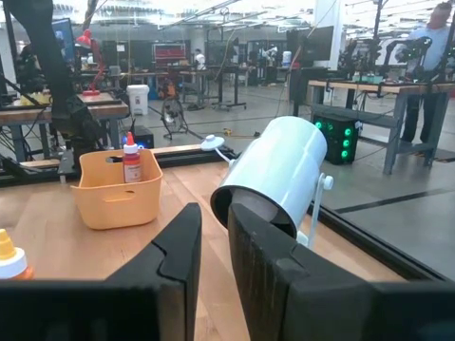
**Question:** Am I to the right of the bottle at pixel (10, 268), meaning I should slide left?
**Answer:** Yes.

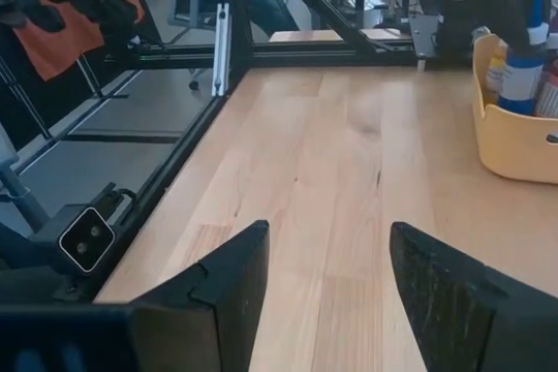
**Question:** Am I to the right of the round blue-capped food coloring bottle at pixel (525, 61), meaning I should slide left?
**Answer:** No.

